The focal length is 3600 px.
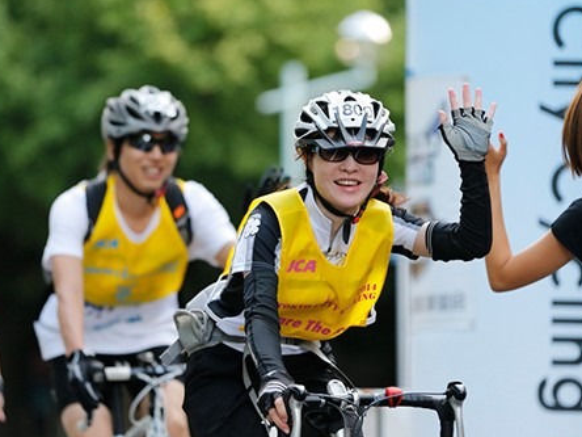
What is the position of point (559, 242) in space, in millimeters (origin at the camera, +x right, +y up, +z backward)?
(867, -76, -11642)

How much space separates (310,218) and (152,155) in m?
4.80

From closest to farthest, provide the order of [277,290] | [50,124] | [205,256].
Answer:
1. [277,290]
2. [205,256]
3. [50,124]

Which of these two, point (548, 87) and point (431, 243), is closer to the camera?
point (431, 243)

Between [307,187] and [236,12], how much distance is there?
24.8m

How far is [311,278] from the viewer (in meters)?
12.4

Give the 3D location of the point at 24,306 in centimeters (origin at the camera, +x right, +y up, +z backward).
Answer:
(-372, -123, -5029)

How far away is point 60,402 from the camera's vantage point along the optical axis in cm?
1726

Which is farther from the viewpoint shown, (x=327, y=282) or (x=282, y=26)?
(x=282, y=26)

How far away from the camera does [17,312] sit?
5045cm

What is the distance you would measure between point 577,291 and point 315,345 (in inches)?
184

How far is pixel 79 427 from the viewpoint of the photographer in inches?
673

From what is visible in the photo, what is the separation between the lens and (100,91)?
38042 mm

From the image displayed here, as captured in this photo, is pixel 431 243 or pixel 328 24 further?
pixel 328 24

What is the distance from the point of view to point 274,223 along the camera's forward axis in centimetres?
1229

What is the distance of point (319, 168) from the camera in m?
12.3

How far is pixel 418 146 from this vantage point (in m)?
18.7

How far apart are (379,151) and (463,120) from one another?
0.36m

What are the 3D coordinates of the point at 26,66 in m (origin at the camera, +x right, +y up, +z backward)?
(-2.85, 1.64, -38.89)

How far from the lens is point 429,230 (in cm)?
1270

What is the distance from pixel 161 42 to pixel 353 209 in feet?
80.8

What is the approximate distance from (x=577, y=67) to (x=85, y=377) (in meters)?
3.22

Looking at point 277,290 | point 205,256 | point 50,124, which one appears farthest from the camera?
point 50,124
